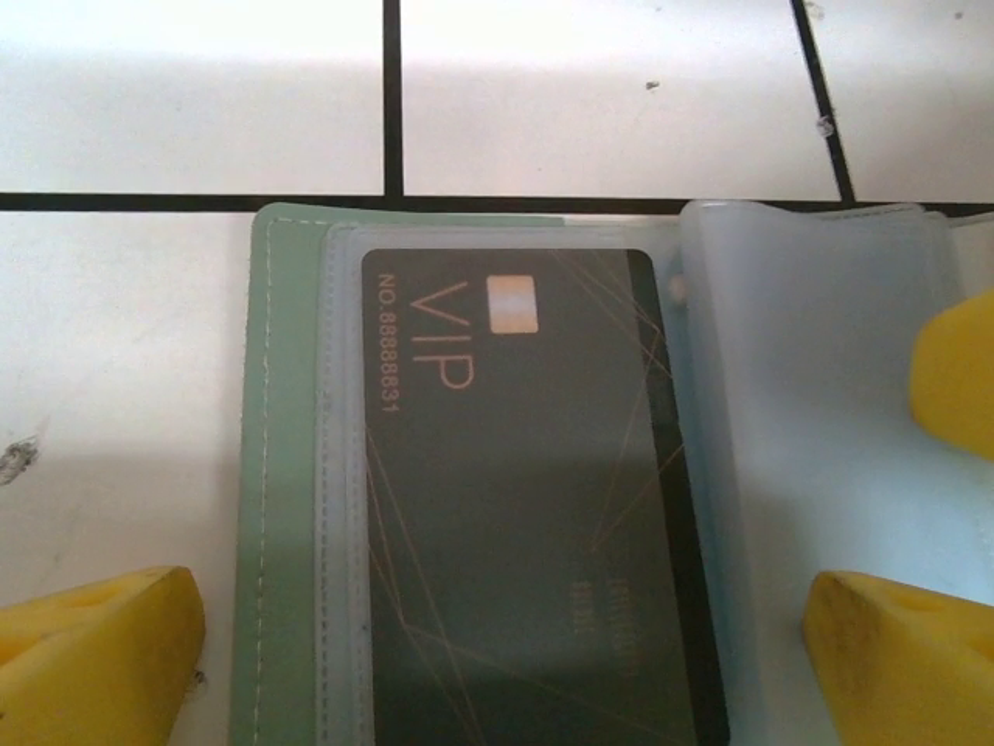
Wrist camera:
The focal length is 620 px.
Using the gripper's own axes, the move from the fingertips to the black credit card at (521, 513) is 0.3 centimeters right, 1.0 centimeters up and 0.9 centimeters forward.
